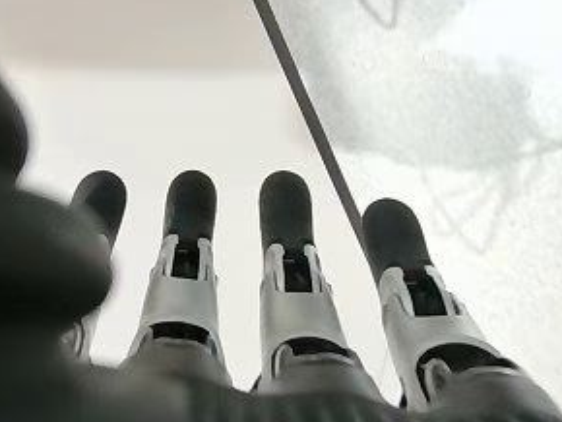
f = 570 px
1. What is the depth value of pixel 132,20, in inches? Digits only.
13.5
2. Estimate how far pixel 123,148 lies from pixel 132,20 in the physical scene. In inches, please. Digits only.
3.6
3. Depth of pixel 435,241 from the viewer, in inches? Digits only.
23.8
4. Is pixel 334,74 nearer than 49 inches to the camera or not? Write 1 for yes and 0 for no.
1
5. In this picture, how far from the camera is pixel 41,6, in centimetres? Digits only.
27.6
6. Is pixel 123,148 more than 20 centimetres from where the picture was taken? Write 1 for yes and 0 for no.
1
